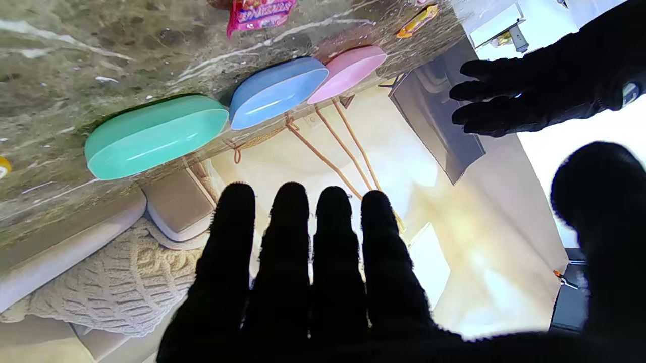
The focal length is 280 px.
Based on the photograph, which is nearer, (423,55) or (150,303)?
(150,303)

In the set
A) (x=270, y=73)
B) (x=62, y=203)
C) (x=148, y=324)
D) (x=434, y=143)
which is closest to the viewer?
(x=270, y=73)

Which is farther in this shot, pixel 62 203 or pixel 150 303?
pixel 150 303

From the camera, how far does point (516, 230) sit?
1.104 metres

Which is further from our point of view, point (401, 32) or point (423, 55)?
point (423, 55)

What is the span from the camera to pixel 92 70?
163mm

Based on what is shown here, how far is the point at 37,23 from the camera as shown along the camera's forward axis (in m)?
0.119

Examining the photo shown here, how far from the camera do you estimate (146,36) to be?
0.160m

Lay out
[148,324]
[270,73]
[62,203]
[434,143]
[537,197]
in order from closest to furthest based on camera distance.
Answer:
1. [270,73]
2. [62,203]
3. [148,324]
4. [434,143]
5. [537,197]

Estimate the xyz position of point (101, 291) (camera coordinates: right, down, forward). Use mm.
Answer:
(-350, 179, 428)

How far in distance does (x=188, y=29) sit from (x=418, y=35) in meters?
0.421

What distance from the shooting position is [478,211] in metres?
1.027

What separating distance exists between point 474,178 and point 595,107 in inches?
36.02

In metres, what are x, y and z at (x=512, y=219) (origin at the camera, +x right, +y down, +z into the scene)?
(0.763, 0.168, 1.111)

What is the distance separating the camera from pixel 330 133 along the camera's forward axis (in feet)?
2.666

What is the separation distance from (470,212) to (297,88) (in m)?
0.901

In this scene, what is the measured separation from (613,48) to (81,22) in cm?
35.3

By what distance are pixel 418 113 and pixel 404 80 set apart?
128 mm

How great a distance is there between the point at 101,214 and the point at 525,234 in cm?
137.7

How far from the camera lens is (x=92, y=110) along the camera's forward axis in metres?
0.199

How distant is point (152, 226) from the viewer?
0.505m

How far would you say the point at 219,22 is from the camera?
183mm

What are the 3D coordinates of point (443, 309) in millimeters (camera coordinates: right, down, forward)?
(368, 407, 848)
